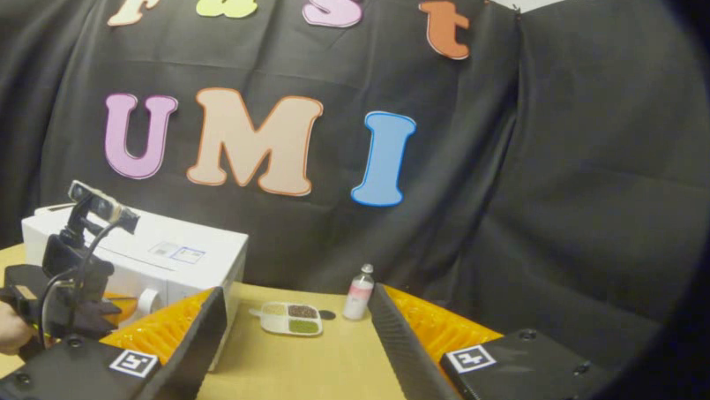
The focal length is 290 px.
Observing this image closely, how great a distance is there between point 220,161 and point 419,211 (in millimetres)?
623

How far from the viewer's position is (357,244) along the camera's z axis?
34.37 inches

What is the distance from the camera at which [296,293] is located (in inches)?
33.27

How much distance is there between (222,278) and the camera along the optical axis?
39.9 centimetres

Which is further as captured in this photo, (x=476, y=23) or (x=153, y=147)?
(x=476, y=23)

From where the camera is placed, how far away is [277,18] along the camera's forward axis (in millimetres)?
671

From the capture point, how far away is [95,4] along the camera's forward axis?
440 mm

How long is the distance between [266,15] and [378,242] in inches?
34.79

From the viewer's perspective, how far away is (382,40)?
75.5 cm

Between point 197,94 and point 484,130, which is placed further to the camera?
point 484,130

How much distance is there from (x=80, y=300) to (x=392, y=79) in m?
0.930

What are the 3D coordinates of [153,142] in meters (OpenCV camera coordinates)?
(-0.569, -0.177, 0.638)

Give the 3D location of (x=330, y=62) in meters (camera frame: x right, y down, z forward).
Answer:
(-0.058, -0.460, 0.741)

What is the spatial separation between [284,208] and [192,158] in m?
0.316

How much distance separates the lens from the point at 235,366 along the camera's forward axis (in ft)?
1.493

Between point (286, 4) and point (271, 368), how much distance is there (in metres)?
1.132

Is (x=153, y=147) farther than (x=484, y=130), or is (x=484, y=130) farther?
(x=484, y=130)

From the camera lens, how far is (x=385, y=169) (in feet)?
2.735

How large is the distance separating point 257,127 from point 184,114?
22.3 centimetres

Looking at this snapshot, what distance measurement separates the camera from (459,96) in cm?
84.1

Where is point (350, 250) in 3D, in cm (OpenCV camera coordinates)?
(-1.0, 17.9, 87.2)
